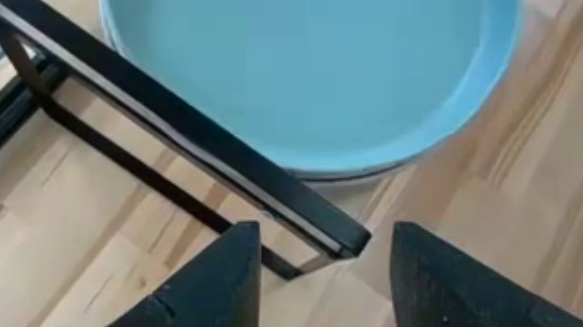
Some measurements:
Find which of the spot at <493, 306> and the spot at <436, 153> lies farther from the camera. the spot at <436, 153>
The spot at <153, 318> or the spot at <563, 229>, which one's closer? the spot at <153, 318>
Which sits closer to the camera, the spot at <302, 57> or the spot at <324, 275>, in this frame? the spot at <302, 57>
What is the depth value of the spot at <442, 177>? 442 mm
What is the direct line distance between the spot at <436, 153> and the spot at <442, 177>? 19 mm
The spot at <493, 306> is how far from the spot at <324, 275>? 334 mm
